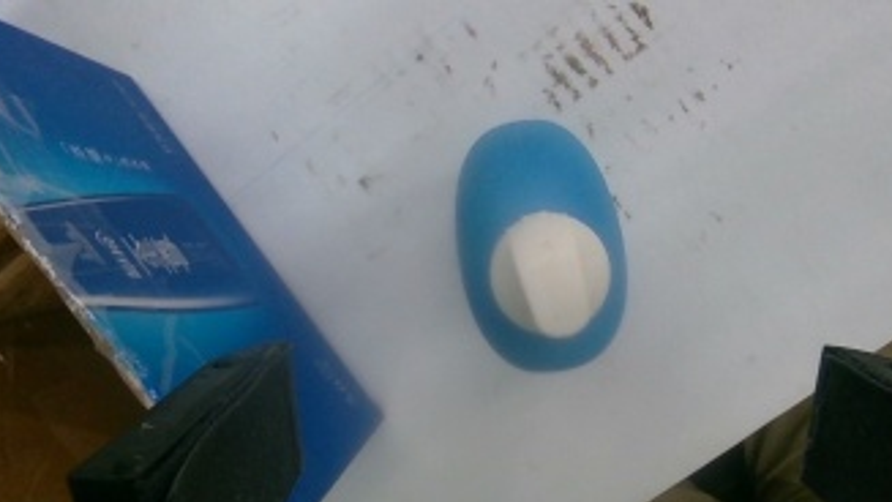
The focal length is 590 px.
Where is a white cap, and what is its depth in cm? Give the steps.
Location: (549, 257)
Opposite edges: (508, 231), (592, 316)
Size in the image = √((592 - 508)² + (316 - 231)²) = 120 px
Real size ≈ 3.2 cm
Distance from the camera = focal length × real size / size in the image = 590 × 3.2 / 120 = 15.7 cm
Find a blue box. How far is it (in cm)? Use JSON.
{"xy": [50, 129], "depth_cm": 23.0}
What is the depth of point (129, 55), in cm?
33.5
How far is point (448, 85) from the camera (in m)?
0.334
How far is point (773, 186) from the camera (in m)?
0.338
